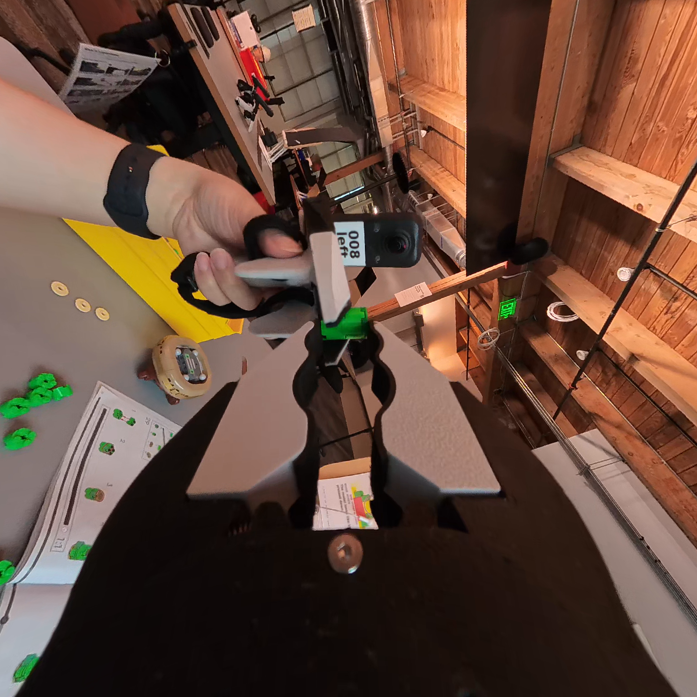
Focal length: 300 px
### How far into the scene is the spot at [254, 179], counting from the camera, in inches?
Depth: 59.3 in.

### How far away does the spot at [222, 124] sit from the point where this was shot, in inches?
The depth is 52.6 in.

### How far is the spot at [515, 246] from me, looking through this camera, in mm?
Somewhere near 3398 mm.

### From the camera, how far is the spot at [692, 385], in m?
I'd say 2.421 m.

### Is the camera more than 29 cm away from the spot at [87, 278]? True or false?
True

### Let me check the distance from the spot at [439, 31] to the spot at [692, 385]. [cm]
That's roughly 541.6 cm.

